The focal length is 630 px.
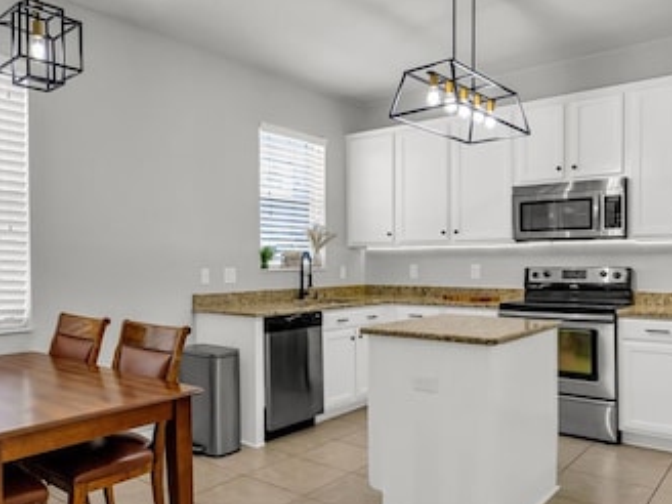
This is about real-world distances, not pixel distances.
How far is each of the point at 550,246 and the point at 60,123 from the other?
12.4 feet

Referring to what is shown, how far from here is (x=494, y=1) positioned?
400 cm

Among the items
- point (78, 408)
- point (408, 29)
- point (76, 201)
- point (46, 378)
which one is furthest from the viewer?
point (408, 29)

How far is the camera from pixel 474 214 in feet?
17.4

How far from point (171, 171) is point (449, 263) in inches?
107

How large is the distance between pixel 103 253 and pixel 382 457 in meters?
2.09

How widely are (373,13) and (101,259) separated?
2.32 meters

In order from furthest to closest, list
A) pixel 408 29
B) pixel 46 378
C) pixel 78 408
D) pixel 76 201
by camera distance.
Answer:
pixel 408 29 → pixel 76 201 → pixel 46 378 → pixel 78 408

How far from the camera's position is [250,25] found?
4176 millimetres

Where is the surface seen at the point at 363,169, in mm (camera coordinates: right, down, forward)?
(227, -768, 5965)

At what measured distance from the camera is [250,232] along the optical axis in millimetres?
5003

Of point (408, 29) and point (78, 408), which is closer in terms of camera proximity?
point (78, 408)

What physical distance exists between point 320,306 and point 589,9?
102 inches

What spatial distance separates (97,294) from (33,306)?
43 centimetres

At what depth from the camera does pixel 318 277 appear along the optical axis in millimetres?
5758

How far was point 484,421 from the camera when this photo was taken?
2765mm

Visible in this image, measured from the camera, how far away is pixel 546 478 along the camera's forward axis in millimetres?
3358

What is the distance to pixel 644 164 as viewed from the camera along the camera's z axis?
459 centimetres

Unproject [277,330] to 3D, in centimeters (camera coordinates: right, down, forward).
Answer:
(-41, 54, 424)

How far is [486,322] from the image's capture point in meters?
3.29

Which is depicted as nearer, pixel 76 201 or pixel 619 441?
pixel 76 201

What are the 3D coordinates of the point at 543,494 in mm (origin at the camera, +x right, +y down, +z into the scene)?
(1034, 1236, 3320)

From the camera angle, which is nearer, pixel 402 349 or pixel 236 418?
pixel 402 349
